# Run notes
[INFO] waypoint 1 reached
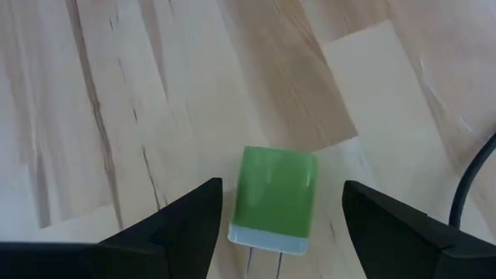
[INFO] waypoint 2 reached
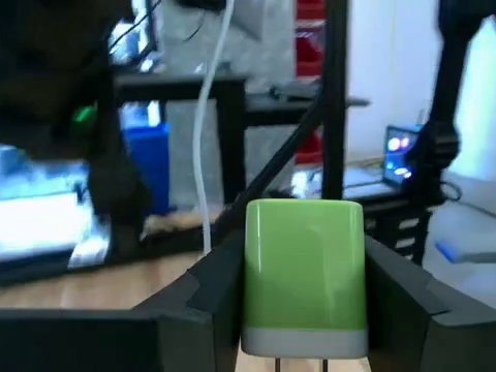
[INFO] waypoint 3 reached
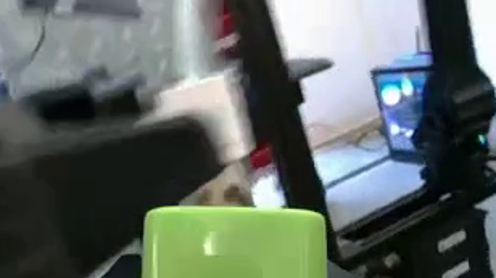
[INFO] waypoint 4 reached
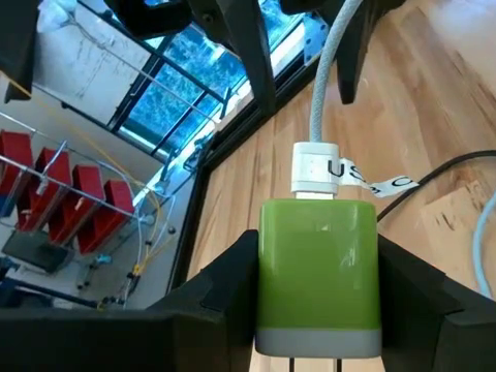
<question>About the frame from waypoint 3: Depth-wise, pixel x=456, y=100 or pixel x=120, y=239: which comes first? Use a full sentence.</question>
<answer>Looking at pixel x=456, y=100 and pixel x=120, y=239, what sits nearer the lens is pixel x=120, y=239.</answer>
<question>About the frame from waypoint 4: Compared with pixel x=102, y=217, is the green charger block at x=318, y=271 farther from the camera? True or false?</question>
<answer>False.</answer>
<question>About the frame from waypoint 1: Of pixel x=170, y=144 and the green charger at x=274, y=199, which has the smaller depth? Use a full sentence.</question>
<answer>From the camera's viewpoint, the closer of pixel x=170, y=144 and the green charger at x=274, y=199 is the green charger at x=274, y=199.</answer>
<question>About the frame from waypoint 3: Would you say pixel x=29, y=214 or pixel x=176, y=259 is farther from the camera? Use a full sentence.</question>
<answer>For pixel x=29, y=214 versus pixel x=176, y=259, the deeper object is pixel x=29, y=214.</answer>
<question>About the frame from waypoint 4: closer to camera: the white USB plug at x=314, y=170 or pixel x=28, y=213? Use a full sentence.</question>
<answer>Between pixel x=28, y=213 and the white USB plug at x=314, y=170, the nearer to the camera turns out to be the white USB plug at x=314, y=170.</answer>
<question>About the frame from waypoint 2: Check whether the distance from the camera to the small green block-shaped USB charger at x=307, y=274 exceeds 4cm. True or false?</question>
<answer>True.</answer>
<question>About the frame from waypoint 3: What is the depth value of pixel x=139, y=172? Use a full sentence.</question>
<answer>Pixel x=139, y=172 is at a depth of 11.3cm.</answer>
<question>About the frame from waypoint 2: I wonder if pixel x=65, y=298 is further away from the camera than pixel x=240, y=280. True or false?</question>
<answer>True.</answer>
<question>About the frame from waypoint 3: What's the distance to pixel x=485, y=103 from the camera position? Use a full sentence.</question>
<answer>Seen from the camera, pixel x=485, y=103 lies at a depth of 67.6cm.</answer>
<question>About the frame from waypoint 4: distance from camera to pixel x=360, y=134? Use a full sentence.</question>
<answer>In camera coordinates, pixel x=360, y=134 has a depth of 36.0cm.</answer>
